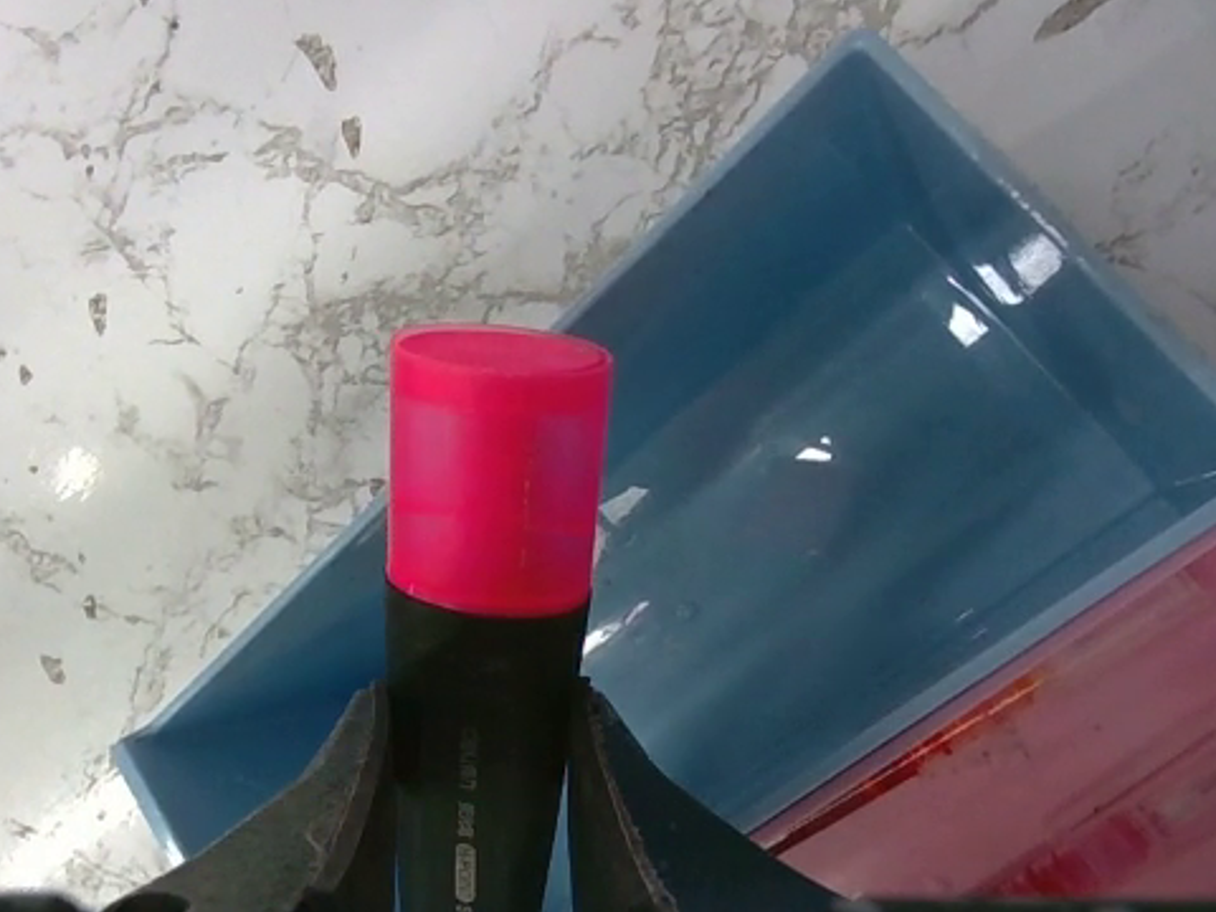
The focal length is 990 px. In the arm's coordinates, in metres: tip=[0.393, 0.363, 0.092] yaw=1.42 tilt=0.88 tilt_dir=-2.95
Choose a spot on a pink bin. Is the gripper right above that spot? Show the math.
Pink bin: pixel (1133, 761)
Where the gripper would land: (489, 717)
Offset right in the image ≈ 0.096 m
Offset up in the image ≈ -0.015 m
Image right, in the arm's axes = (cos(yaw), sin(yaw)) = (cos(1.42), sin(1.42)) = (0.150, 0.989)
Image up, in the arm's axes = (-sin(yaw), cos(yaw)) = (-0.989, 0.150)
Move = offset right × image right + offset up × image up = 0.096 × (0.150, 0.989) + (-0.015) × (-0.989, 0.150) = (0.029, 0.093) m
Target = tip + move = (0.393, 0.363) + (0.029, 0.093) = (0.422, 0.456) m
Length of the move = √(0.029² + 0.093²) = 0.097 m
Lined up (within 0.02 m)? 0.097 ≥ 0.02, so no
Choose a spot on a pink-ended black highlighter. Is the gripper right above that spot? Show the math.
Pink-ended black highlighter: pixel (497, 431)
Where the gripper would land: (489, 717)
Offset right in the image ≈ 0.015 m
Offset up in the image ≈ 0.039 m
Image right, in the arm's axes = (cos(yaw), sin(yaw)) = (cos(1.42), sin(1.42)) = (0.150, 0.989)
Image up, in the arm's axes = (-sin(yaw), cos(yaw)) = (-0.989, 0.150)
Move = offset right × image right + offset up × image up = 0.015 × (0.150, 0.989) + 0.039 × (-0.989, 0.150) = (-0.036, 0.021) m
Target = tip + move = (0.393, 0.363) + (-0.036, 0.021) = (0.357, 0.384) m
Length of the move = √((-0.036)² + 0.021²) = 0.042 m
Lined up (within 0.02 m)? 0.042 ≥ 0.02, so no
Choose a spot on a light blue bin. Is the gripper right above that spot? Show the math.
Light blue bin: pixel (908, 431)
Where the gripper would land: (489, 717)
Offset right in the image ≈ 0.058 m
Offset up in the image ≈ 0.046 m
Image right, in the arm's axes = (cos(yaw), sin(yaw)) = (cos(1.42), sin(1.42)) = (0.150, 0.989)
Image up, in the arm's axes = (-sin(yaw), cos(yaw)) = (-0.989, 0.150)
Move = offset right × image right + offset up × image up = 0.058 × (0.150, 0.989) + 0.046 × (-0.989, 0.150) = (-0.037, 0.064) m
Target = tip + move = (0.393, 0.363) + (-0.037, 0.064) = (0.356, 0.427) m
Length of the move = √((-0.037)² + 0.064²) = 0.074 m
Lined up (within 0.02 m)? 0.074 ≥ 0.02, so no
